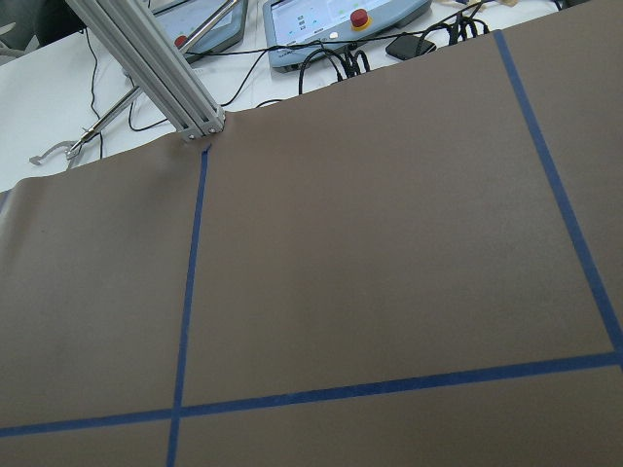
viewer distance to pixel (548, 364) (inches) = 13.7
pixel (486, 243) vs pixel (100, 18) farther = pixel (100, 18)
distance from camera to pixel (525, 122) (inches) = 18.4
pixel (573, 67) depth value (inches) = 18.8
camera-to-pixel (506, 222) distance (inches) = 16.5
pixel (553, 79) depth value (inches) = 18.9
